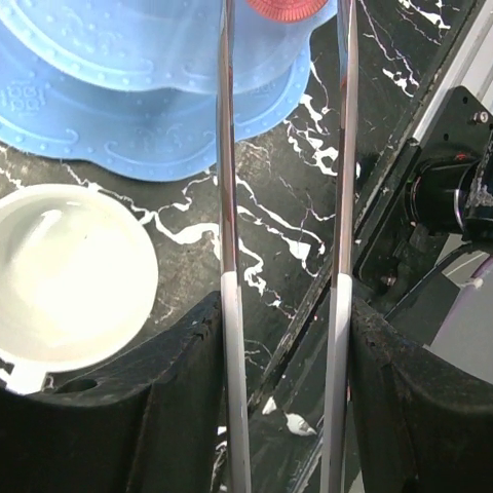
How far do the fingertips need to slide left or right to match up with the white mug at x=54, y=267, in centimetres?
14.8 centimetres left

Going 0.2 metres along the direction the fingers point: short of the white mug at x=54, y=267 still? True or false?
false

